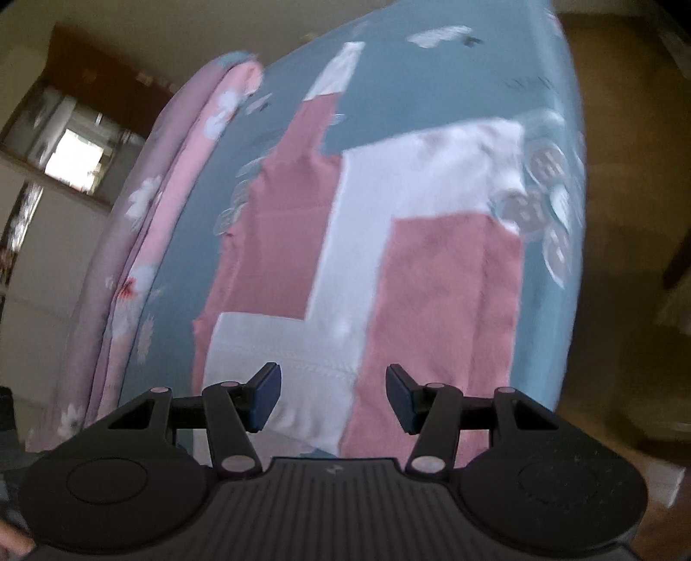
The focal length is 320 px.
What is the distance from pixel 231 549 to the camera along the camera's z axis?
35mm

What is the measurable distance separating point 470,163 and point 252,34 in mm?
1708

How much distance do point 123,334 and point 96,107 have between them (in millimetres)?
2817

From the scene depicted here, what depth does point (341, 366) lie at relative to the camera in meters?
0.369

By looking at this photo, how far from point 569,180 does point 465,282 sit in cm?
18.3

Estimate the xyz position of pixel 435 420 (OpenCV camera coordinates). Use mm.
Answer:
(25, 31, 76)

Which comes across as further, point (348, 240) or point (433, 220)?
point (348, 240)

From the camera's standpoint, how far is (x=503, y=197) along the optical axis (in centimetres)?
30.5

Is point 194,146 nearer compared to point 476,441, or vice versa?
point 476,441

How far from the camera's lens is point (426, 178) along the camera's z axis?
36.5cm

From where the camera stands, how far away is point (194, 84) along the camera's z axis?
2.661 ft

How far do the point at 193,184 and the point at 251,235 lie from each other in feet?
1.616

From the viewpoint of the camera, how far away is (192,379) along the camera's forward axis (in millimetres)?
548

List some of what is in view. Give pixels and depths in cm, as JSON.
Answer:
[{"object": "folded pink floral quilt", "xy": [163, 206], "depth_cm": 83.0}]

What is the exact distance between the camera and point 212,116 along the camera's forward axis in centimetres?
86.1

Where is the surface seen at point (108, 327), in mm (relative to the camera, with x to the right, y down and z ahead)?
(-681, 84, 770)

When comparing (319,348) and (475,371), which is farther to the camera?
(319,348)

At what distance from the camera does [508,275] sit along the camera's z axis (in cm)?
27.8
